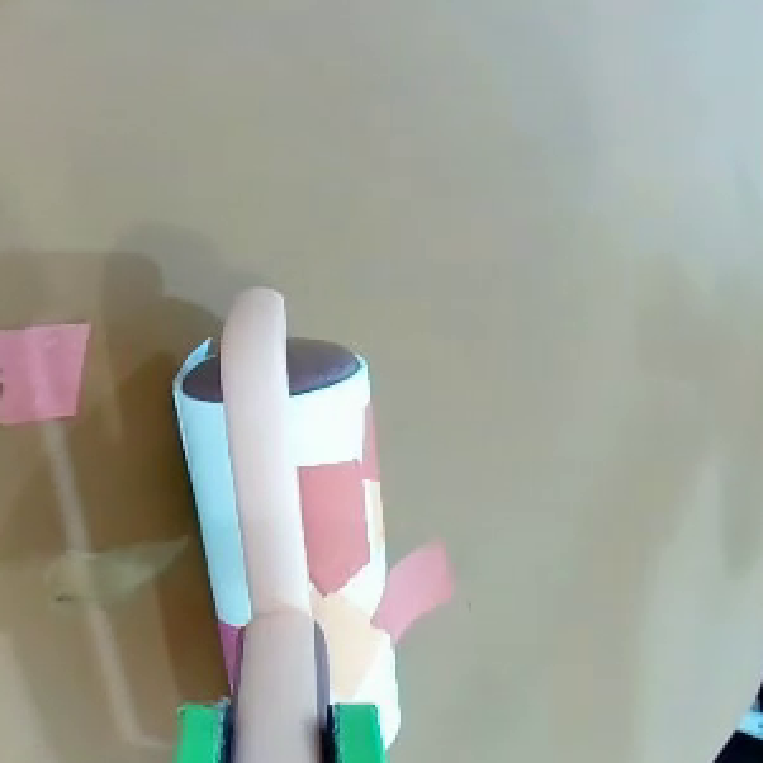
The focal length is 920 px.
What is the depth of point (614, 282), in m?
0.365
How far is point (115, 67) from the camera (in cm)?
18.3
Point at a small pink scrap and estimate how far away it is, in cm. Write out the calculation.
Position in the image: (36, 366)
Opposite edges: (38, 325), (38, 422)
Size in the image = 422 - 325 = 97 px
True size ≈ 2.0 cm
Distance from the camera = focal length × true size / size in the image = 920 × 2.0 / 97 = 19.0 cm
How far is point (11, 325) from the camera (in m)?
0.180
